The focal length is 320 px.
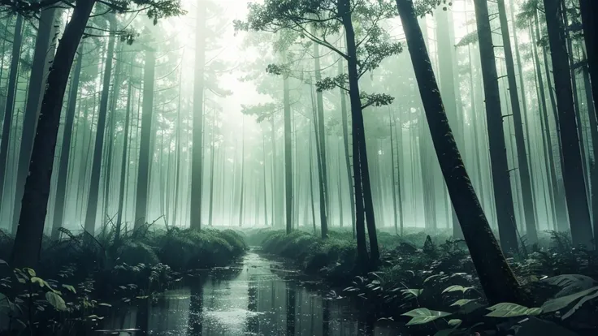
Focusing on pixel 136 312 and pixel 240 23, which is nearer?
pixel 136 312

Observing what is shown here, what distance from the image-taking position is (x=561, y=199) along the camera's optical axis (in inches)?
634

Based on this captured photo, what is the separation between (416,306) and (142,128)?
15013 millimetres

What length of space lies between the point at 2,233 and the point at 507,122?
30.5 metres

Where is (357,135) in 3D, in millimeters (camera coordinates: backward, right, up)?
(-9516, 1747, 976)

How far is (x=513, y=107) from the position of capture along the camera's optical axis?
35.7 ft

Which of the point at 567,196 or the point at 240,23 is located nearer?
the point at 567,196

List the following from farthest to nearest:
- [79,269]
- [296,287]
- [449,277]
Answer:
[296,287] → [79,269] → [449,277]

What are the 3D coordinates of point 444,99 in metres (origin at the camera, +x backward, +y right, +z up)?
(-15.19, 6.90, 3.25)

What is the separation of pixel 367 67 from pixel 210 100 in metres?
17.7

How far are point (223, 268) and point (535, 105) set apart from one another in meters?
26.1

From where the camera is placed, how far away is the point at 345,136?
16375 millimetres

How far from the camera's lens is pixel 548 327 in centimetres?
228

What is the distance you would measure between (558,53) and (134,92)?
24.1 m

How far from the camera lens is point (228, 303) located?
6.81m

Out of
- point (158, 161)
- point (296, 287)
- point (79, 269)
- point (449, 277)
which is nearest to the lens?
point (449, 277)

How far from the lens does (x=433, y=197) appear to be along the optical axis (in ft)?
71.1

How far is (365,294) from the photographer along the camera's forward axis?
24.3ft

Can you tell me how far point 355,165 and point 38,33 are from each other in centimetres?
1201

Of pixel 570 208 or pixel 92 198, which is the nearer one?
pixel 570 208

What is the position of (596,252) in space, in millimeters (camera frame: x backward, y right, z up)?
(-6551, 6078, -1733)

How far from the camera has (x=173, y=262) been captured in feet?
35.7

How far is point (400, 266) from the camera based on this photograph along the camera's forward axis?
23.9 feet
